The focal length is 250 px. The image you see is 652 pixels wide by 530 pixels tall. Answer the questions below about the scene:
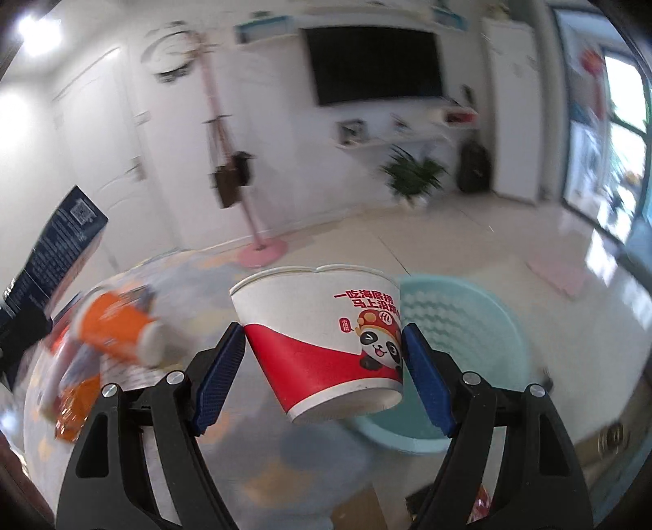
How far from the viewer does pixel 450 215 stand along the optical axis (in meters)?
1.740

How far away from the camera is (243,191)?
1477 millimetres

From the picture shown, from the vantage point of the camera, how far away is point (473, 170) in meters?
1.844

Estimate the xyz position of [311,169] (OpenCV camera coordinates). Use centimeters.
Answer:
(-10.4, -69.1, 173.5)

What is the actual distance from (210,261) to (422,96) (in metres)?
1.917

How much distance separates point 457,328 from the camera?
0.371 m

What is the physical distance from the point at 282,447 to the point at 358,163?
187.6 cm

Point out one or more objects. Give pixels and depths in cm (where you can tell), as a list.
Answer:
- round glass table (253,469)
- pale turquoise plastic waste basket (469,326): 34.7 cm
- orange tube-shaped pack (118,326): 19.3 cm

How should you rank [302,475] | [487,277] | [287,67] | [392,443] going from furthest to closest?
[287,67]
[487,277]
[392,443]
[302,475]

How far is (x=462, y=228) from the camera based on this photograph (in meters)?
1.587

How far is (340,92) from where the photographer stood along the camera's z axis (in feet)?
4.593

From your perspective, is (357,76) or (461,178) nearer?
(357,76)

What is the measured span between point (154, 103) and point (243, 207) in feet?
3.510

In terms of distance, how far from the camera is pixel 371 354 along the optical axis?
0.092 metres

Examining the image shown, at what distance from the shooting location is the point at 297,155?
165.7cm

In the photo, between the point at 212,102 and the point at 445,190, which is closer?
the point at 212,102

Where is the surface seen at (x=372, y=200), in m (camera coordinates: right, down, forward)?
(0.381, -0.520, 1.957)

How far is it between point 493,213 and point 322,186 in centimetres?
140.7
